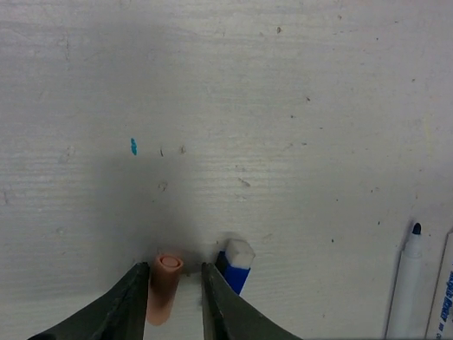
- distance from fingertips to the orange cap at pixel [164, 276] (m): 0.008
